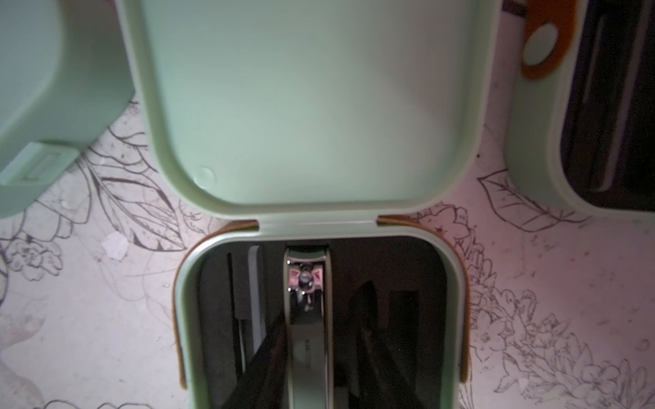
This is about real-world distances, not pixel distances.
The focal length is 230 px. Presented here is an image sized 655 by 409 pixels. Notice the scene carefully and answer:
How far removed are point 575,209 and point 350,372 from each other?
10.4 cm

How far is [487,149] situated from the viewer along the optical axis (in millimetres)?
97

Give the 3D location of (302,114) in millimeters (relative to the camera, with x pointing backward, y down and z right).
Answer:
(-73, -26, -6)

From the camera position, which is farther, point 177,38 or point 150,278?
point 150,278

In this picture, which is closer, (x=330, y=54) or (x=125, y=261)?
(x=330, y=54)

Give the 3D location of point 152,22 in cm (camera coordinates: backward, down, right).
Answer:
(-6.8, -4.9, -5.0)

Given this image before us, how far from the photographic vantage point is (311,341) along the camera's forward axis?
0.287 feet

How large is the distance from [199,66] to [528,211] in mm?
139

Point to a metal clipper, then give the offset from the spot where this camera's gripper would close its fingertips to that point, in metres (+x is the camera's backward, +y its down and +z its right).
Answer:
[307, 336], offset (0.008, -0.002, -0.006)

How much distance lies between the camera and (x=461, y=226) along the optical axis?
102mm

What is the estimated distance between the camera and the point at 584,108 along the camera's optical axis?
0.08 m

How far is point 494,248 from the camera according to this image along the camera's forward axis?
0.338 ft

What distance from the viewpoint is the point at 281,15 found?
0.223 ft

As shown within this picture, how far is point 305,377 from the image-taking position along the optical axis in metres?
0.09

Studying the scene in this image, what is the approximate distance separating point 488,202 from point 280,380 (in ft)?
0.35

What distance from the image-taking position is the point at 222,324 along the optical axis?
90mm

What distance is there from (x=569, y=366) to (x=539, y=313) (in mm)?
32
